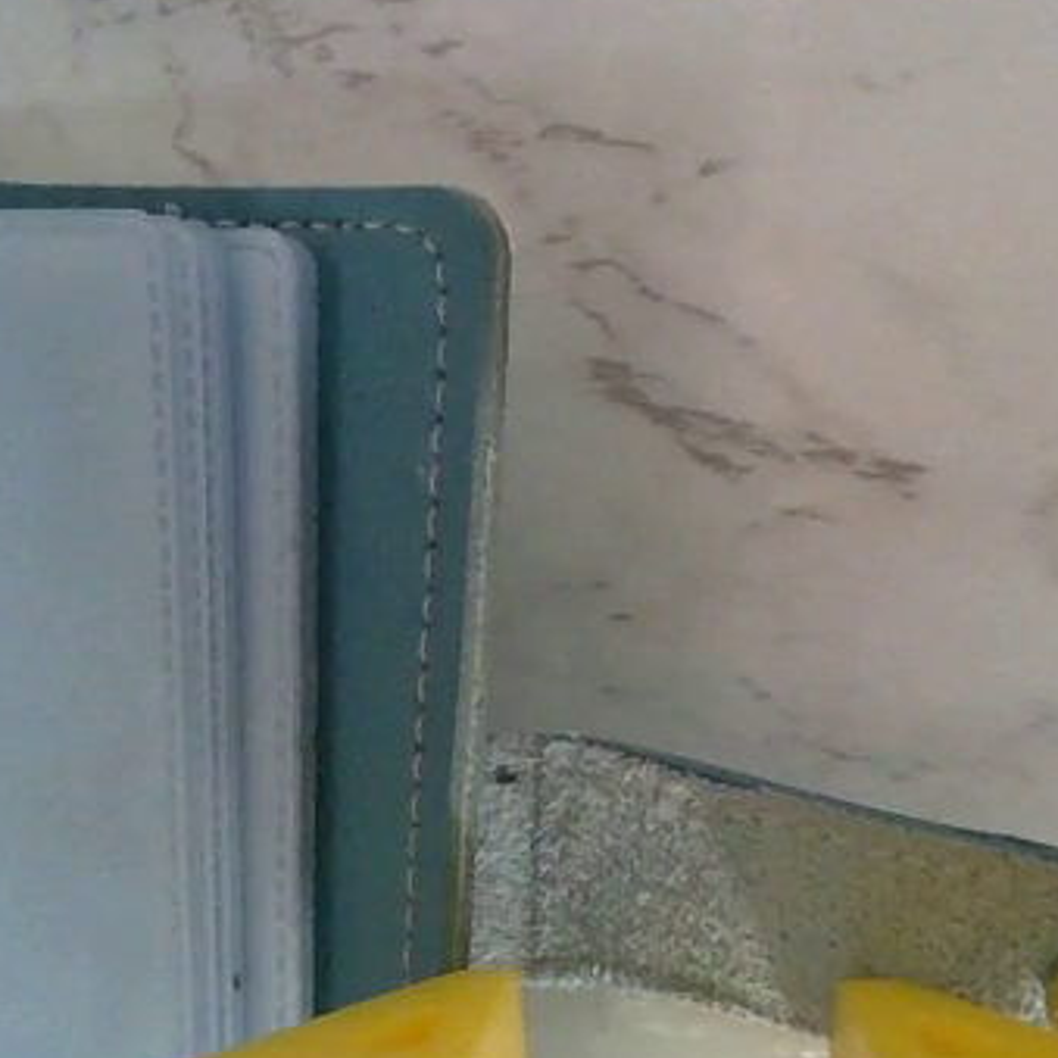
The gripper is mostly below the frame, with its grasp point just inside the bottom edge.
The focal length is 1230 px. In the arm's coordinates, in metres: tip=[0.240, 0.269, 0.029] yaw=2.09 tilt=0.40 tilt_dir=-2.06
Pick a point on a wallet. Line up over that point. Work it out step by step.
Wallet: at (92, 763)
Spot straight below the gripper: (697, 997)
Error right in the image ≈ -0.046 m
Error up in the image ≈ 0.020 m
Image right, in the arm's axes = (cos(yaw), sin(yaw)) = (cos(2.09), sin(2.09)) = (-0.496, 0.868)
Image up, in the arm's axes = (-sin(yaw), cos(yaw)) = (-0.868, -0.496)
Move = error right · image right + error up · image up = -0.046 · (-0.496, 0.868) + 0.020 · (-0.868, -0.496) = (0.005, -0.050) m
Goal = tip + move = (0.240, 0.269) + (0.005, -0.050) = (0.245, 0.219) m
Distance to move = √(0.005² + (-0.050)²) = 0.050 m
Lined up before moving (within 0.02 m)? 0.050 ≥ 0.02, so no
